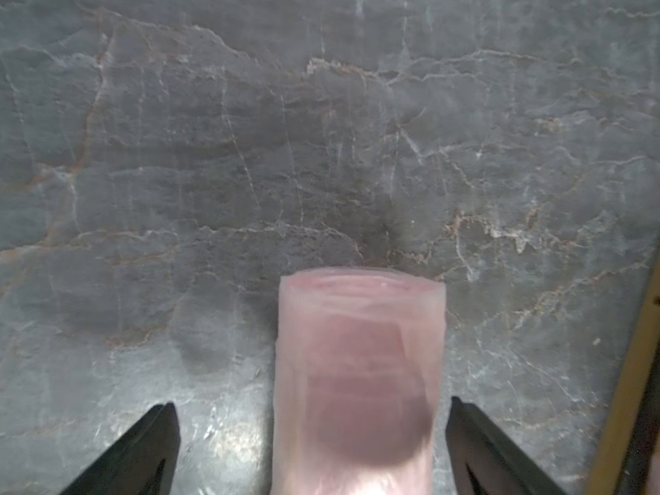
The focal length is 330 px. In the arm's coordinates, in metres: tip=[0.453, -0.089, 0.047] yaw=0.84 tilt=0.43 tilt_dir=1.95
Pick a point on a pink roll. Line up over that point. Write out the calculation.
Pink roll: at (357, 372)
Where the gripper would land: (307, 426)
Offset right in the image ≈ 0.012 m
Offset up in the image ≈ 0.018 m
Image right, in the arm's axes = (cos(yaw), sin(yaw)) = (cos(0.84), sin(0.84)) = (0.667, 0.745)
Image up, in the arm's axes = (-sin(yaw), cos(yaw)) = (-0.745, 0.667)
Move = offset right · image right + offset up · image up = 0.012 · (0.667, 0.745) + 0.018 · (-0.745, 0.667) = (-0.005, 0.021) m
Target = tip + move = (0.453, -0.089) + (-0.005, 0.021) = (0.448, -0.068) m
Length of the move = √((-0.005)² + 0.021²) = 0.022 m
Lined up to begin with (within 0.02 m)? 0.022 ≥ 0.02, so no
